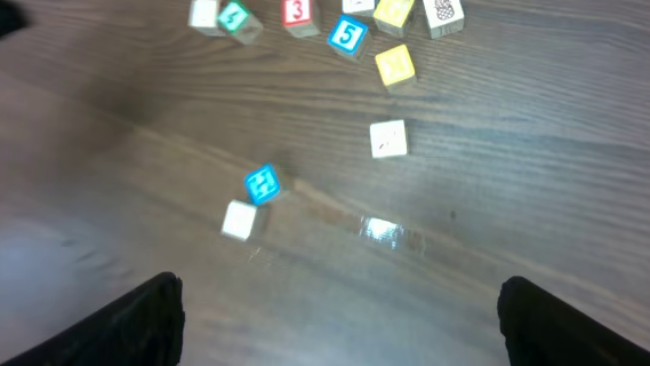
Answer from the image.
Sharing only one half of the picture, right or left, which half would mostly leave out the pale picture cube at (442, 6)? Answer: left
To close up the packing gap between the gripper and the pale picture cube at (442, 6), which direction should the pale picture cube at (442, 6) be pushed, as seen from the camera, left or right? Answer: left
